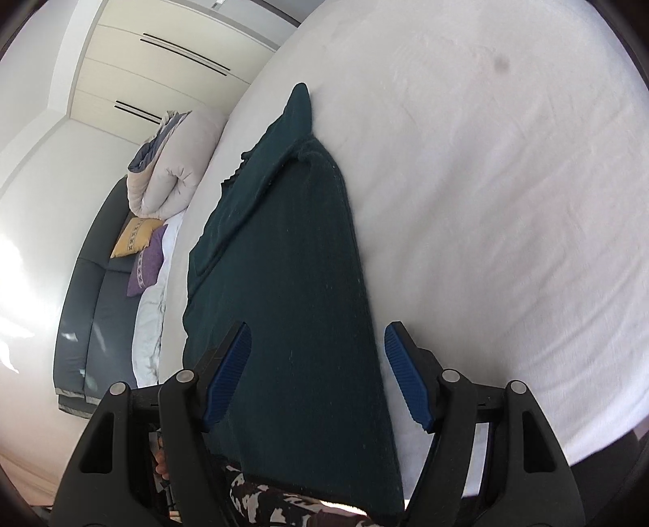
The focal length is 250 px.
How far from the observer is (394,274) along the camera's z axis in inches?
5.54

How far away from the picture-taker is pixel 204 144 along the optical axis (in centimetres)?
143.6

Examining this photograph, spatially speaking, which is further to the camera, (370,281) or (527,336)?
(370,281)

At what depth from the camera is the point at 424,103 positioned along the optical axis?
0.493 ft

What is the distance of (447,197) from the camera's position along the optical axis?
0.406ft

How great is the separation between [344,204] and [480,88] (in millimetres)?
140

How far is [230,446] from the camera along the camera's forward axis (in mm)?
249

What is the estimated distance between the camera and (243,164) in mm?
519

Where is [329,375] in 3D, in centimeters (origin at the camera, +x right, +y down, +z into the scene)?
(0.5, 7.3, 16.0)

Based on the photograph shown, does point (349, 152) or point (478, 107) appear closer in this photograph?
point (478, 107)

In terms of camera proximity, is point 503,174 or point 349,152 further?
point 349,152

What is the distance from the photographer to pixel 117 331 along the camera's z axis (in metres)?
1.50

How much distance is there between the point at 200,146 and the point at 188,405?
5.857ft

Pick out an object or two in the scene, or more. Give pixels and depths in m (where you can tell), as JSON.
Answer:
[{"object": "purple cushion", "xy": [145, 263], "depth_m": 1.480}, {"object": "dark sofa", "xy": [93, 292]}, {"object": "rolled duvet", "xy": [174, 161], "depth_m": 1.269}, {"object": "yellow cushion", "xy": [132, 236]}]

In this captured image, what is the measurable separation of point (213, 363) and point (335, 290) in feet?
0.35

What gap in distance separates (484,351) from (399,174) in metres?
0.12

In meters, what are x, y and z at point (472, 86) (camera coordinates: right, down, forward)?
(0.105, -0.128, 0.116)

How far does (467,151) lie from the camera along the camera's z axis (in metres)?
0.12
